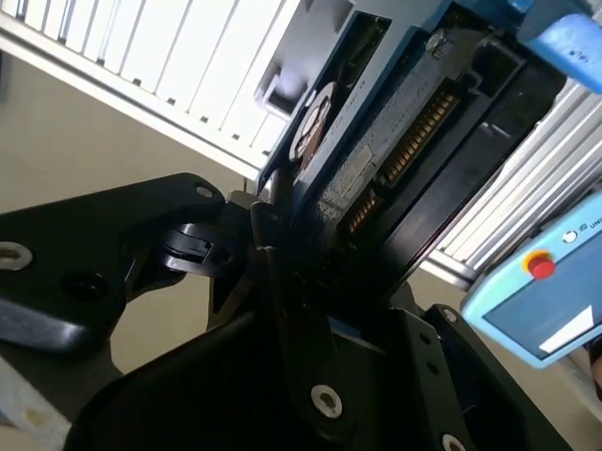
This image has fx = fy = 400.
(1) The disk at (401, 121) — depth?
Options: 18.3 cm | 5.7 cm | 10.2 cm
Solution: 10.2 cm
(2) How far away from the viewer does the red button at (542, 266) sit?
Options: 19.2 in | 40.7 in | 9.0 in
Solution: 19.2 in
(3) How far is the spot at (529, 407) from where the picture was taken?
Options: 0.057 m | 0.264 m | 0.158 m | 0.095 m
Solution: 0.095 m
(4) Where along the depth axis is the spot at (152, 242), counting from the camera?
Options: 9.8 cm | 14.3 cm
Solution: 9.8 cm
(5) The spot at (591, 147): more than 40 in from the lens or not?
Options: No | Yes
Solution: No
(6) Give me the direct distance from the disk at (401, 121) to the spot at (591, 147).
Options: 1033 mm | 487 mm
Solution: 487 mm
